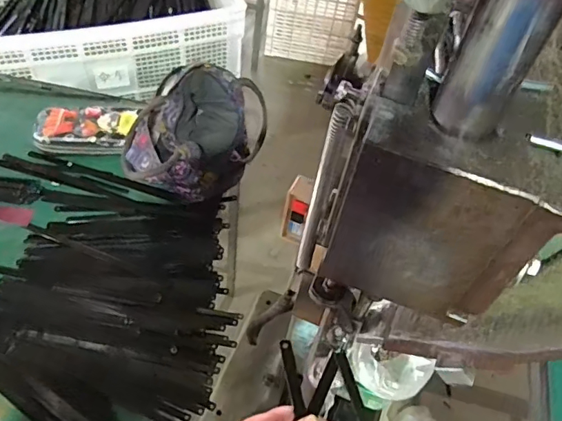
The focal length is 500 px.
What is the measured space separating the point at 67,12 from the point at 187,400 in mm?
1645

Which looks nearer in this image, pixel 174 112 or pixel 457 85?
pixel 457 85

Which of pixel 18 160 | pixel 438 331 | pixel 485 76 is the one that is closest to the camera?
pixel 485 76

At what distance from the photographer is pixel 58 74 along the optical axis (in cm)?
157.3

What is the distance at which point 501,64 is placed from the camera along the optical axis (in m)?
0.206

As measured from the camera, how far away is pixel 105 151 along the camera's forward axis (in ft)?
3.133

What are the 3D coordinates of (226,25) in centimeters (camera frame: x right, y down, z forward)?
(-17.7, -60.4, 166.1)

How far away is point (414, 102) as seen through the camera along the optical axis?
23.8cm

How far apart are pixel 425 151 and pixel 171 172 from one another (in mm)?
672

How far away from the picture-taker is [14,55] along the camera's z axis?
1479 mm

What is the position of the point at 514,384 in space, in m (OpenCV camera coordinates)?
(0.716, 0.532, 1.486)

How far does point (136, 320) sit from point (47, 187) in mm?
337

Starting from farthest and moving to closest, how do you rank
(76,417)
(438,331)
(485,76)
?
(76,417)
(438,331)
(485,76)

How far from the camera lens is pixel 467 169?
8.47 inches

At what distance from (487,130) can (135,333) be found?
2.126 feet

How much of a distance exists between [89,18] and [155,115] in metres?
1.118

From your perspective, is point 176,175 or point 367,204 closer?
point 367,204

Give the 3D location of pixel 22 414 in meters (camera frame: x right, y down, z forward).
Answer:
(-0.361, 0.286, 0.682)

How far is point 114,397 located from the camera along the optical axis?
2.294 feet

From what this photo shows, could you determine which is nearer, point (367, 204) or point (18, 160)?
point (367, 204)

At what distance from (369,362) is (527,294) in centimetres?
30.9

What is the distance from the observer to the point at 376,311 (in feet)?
1.368

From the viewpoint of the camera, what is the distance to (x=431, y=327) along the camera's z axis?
0.344 meters
